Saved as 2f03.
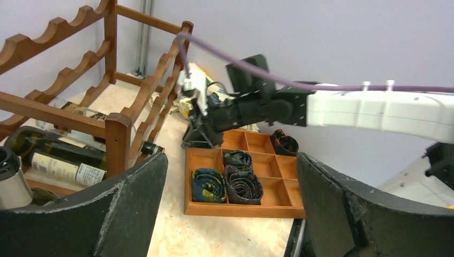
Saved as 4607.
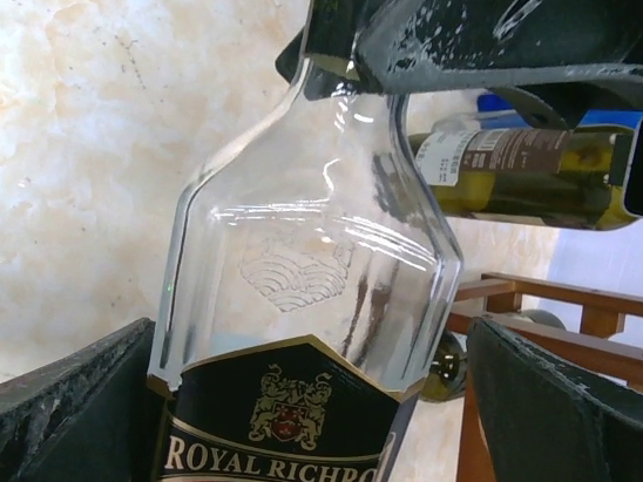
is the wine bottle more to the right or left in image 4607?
Right
